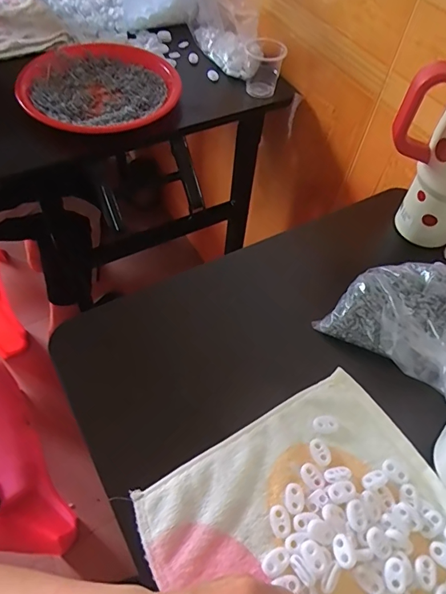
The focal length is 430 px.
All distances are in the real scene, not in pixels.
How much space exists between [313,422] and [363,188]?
43.9cm

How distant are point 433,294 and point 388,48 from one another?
33.3 centimetres

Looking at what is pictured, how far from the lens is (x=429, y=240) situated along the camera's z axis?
514 mm

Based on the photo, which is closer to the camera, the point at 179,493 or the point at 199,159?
the point at 179,493

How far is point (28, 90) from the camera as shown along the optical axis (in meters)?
0.644

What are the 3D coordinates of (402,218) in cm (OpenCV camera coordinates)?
(21.9, -9.6, 52.7)

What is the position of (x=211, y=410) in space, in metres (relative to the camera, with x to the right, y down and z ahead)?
(-0.015, 0.146, 0.558)

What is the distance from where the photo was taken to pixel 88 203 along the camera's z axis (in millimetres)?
937

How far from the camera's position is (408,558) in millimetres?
322

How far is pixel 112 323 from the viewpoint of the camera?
459 millimetres

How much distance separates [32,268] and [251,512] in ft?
4.435

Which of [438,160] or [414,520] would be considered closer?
[414,520]

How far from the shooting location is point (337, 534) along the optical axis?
0.324 meters

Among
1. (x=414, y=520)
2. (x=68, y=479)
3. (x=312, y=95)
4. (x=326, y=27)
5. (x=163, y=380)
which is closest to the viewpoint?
(x=414, y=520)

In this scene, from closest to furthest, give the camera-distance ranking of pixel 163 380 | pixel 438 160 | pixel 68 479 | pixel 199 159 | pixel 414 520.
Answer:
pixel 414 520, pixel 438 160, pixel 163 380, pixel 68 479, pixel 199 159

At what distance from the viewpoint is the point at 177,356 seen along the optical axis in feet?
1.722

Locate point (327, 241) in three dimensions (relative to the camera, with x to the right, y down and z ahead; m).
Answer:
(0.134, -0.071, 0.554)

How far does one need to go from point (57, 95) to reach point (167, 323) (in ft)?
1.313

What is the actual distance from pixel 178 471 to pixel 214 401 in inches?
8.09

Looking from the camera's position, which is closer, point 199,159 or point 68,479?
point 68,479

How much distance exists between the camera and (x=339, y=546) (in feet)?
1.042

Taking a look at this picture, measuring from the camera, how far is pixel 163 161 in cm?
147.3

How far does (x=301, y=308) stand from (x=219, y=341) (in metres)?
0.117
